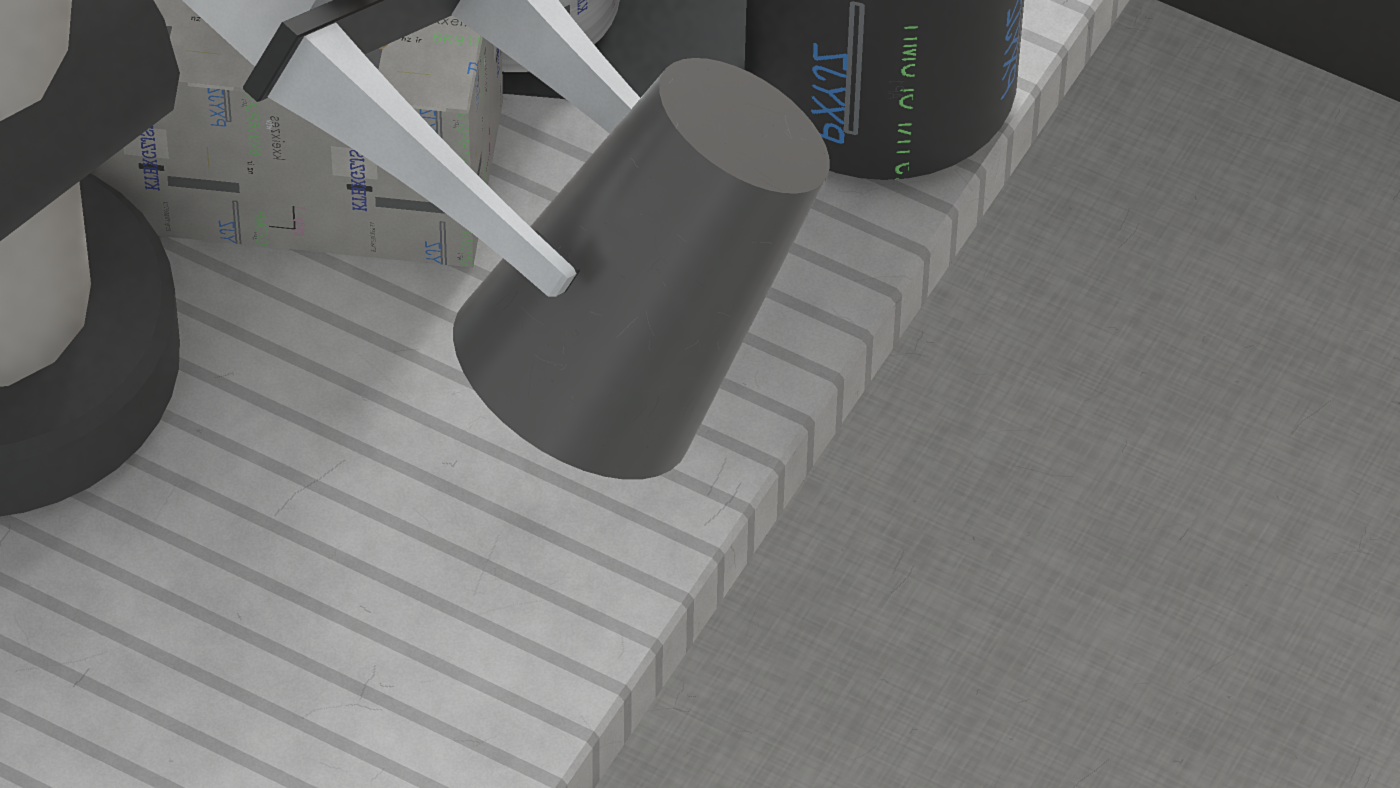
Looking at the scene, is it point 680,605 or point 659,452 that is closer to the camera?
point 659,452

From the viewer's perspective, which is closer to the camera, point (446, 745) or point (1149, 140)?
point (446, 745)

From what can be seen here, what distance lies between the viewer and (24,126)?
1.72 metres

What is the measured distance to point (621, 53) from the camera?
194.3 cm

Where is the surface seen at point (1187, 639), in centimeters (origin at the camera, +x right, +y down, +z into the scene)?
(22.7, 11.4, 273.9)

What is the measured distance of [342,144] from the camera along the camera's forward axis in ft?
6.06

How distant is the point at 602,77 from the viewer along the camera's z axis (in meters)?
1.53

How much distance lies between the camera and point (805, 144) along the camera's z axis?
58.17 inches

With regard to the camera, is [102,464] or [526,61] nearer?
[526,61]

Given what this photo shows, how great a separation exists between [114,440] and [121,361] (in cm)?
2.5

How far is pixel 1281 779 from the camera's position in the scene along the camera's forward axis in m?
2.69

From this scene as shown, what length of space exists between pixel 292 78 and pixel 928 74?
42.9 centimetres

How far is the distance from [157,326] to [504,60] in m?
0.17

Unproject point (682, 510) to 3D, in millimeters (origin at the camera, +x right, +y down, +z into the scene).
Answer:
(-5, 36, 1834)

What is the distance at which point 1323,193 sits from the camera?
9.516ft

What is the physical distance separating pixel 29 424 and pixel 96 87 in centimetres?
12.7

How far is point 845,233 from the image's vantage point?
74.85 inches

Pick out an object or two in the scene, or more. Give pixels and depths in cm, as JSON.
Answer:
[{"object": "cup", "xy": [648, 273], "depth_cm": 146.5}]
